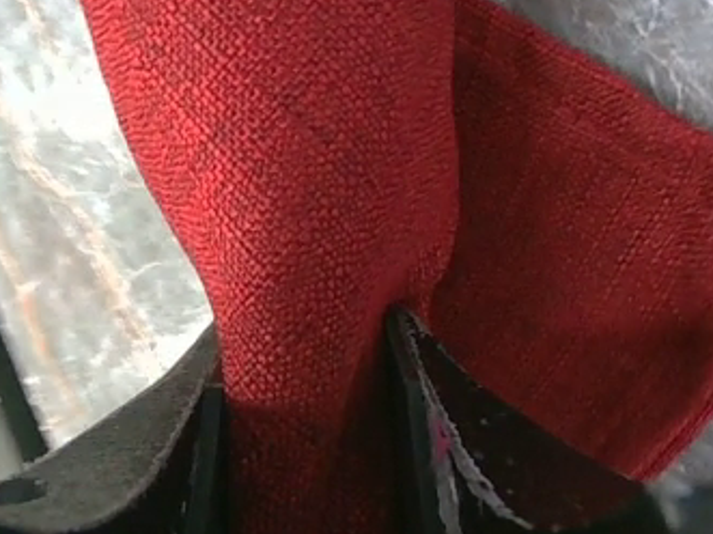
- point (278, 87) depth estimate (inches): 4
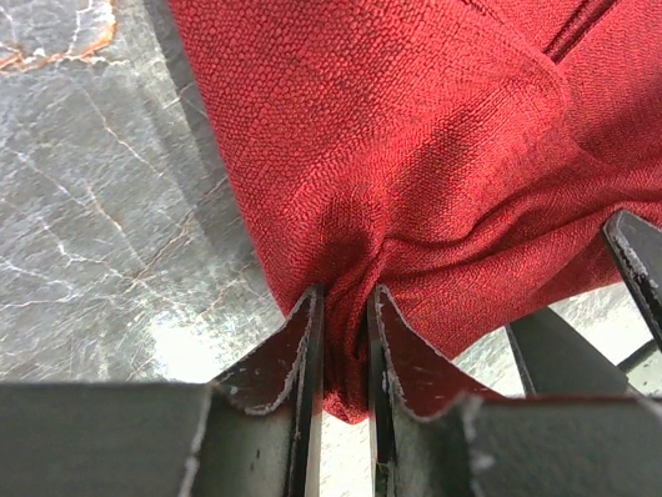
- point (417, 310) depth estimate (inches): 6
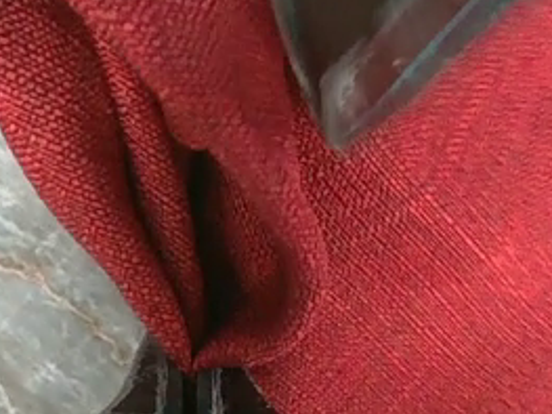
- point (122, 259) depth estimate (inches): 5
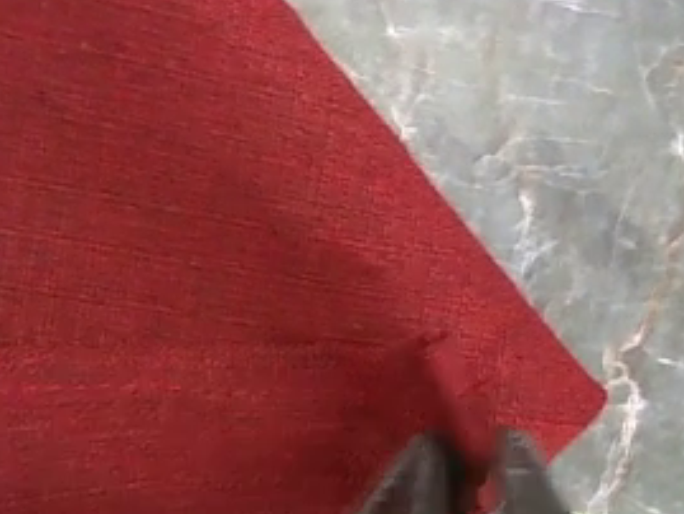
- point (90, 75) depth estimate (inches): 6
